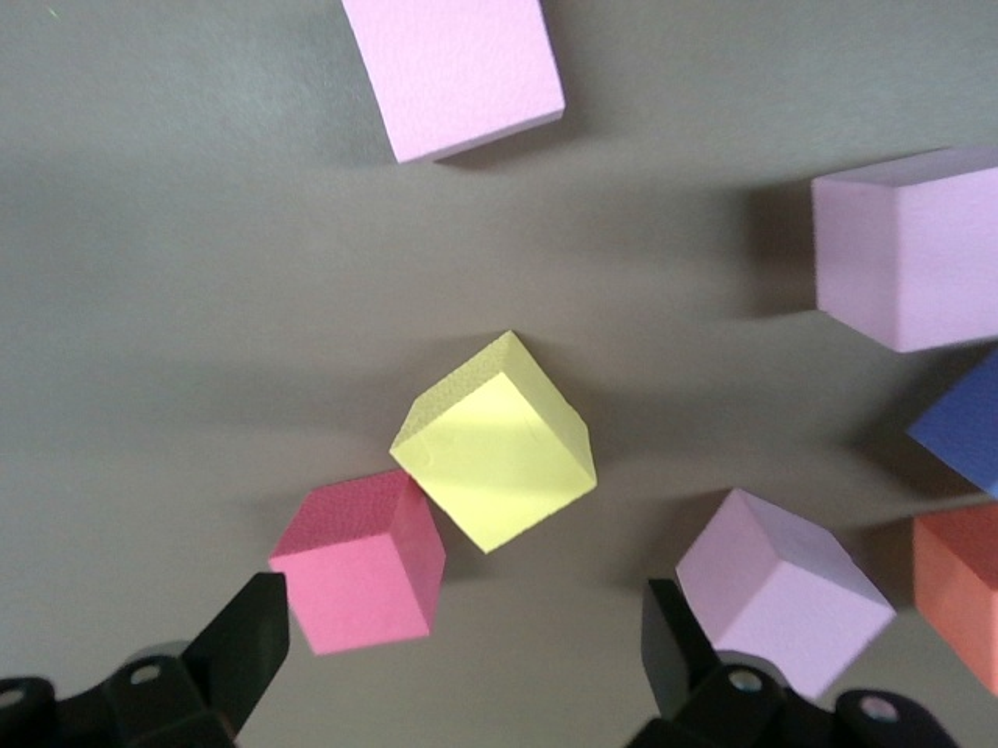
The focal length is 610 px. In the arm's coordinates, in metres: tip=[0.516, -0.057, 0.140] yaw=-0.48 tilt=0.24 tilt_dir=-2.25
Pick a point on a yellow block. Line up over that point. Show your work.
Yellow block: pixel (493, 443)
Going straight down, the gripper lands at: (488, 460)
Error right in the image ~ 0.002 m
Error up in the image ~ 0.008 m
Image right, in the arm's axes = (cos(yaw), sin(yaw)) = (cos(-0.48), sin(-0.48)) = (0.887, -0.462)
Image up, in the arm's axes = (-sin(yaw), cos(yaw)) = (0.462, 0.887)
Move = error right * image right + error up * image up = 0.002 * (0.887, -0.462) + 0.008 * (0.462, 0.887) = (0.005, 0.006) m
Goal = tip + move = (0.516, -0.057) + (0.005, 0.006) = (0.521, -0.051) m
Distance to move = sqrt(0.005**2 + 0.006**2) = 0.008 m
Lined up to begin with (within 0.02 m)? 0.008 < 0.02, so yes
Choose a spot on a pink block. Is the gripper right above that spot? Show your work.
Pink block: pixel (359, 553)
Going straight down, the gripper lands at: (488, 460)
Error right in the image ~ -0.061 m
Error up in the image ~ -0.048 m
Image right, in the arm's axes = (cos(yaw), sin(yaw)) = (cos(-0.48), sin(-0.48)) = (0.887, -0.462)
Image up, in the arm's axes = (-sin(yaw), cos(yaw)) = (0.462, 0.887)
Move = error right * image right + error up * image up = -0.061 * (0.887, -0.462) + (-0.048) * (0.462, 0.887) = (-0.076, -0.014) m
Goal = tip + move = (0.516, -0.057) + (-0.076, -0.014) = (0.440, -0.071) m
Distance to move = sqrt((-0.076)**2 + (-0.014)**2) = 0.077 m
Lined up (within 0.02 m)? 0.077 >= 0.02, so no
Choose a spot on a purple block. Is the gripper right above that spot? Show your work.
Purple block: pixel (906, 229)
Going straight down, the gripper lands at: (488, 460)
Error right in the image ~ 0.147 m
Error up in the image ~ 0.091 m
Image right, in the arm's axes = (cos(yaw), sin(yaw)) = (cos(-0.48), sin(-0.48)) = (0.887, -0.462)
Image up, in the arm's axes = (-sin(yaw), cos(yaw)) = (0.462, 0.887)
Move = error right * image right + error up * image up = 0.147 * (0.887, -0.462) + 0.091 * (0.462, 0.887) = (0.172, 0.013) m
Goal = tip + move = (0.516, -0.057) + (0.172, 0.013) = (0.688, -0.044) m
Distance to move = sqrt(0.172**2 + 0.013**2) = 0.172 m
Lined up (within 0.02 m)? 0.172 >= 0.02, so no
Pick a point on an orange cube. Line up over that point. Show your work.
Orange cube: pixel (955, 541)
Going straight down, the gripper lands at: (488, 460)
Error right in the image ~ 0.226 m
Error up in the image ~ -0.064 m
Image right, in the arm's axes = (cos(yaw), sin(yaw)) = (cos(-0.48), sin(-0.48)) = (0.887, -0.462)
Image up, in the arm's axes = (-sin(yaw), cos(yaw)) = (0.462, 0.887)
Move = error right * image right + error up * image up = 0.226 * (0.887, -0.462) + (-0.064) * (0.462, 0.887) = (0.171, -0.161) m
Goal = tip + move = (0.516, -0.057) + (0.171, -0.161) = (0.687, -0.218) m
Distance to move = sqrt(0.171**2 + (-0.161)**2) = 0.235 m
Lined up to begin with (within 0.02 m)? 0.235 >= 0.02, so no
